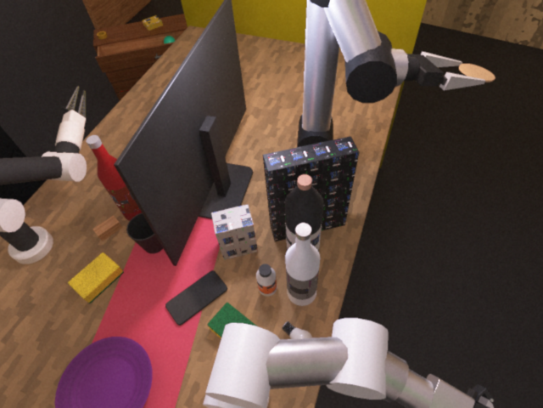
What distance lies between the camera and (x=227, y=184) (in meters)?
1.14

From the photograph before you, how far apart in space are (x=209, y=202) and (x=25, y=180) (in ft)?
1.58

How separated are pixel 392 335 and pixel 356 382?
109.4 centimetres

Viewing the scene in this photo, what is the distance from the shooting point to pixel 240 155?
49.46 inches

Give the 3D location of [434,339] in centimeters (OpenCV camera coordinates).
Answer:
(66.9, 55.4, 150.8)

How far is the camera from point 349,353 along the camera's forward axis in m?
0.57

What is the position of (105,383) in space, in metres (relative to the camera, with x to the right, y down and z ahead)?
(-0.380, 0.410, 0.850)

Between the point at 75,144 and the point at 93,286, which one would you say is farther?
the point at 75,144

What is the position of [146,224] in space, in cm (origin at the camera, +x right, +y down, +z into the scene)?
(-35.3, 5.8, 104.5)

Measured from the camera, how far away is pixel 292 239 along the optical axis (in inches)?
35.74

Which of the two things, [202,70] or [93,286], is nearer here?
[202,70]

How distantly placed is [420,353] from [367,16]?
4.224 ft

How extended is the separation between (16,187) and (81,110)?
1.01 meters

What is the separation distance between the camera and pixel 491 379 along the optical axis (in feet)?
4.63

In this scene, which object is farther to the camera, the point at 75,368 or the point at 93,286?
the point at 93,286

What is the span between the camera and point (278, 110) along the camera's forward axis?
138.2cm

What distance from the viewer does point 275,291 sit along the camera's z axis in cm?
96.0

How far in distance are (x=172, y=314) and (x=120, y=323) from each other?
13.5cm

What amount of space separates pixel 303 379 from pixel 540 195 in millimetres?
1928

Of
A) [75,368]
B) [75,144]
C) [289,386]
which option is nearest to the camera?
[289,386]

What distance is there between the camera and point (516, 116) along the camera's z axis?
224.5cm

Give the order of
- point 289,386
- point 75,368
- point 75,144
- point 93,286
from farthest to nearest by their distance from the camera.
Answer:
point 75,144, point 93,286, point 75,368, point 289,386

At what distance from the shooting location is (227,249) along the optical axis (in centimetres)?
98.5
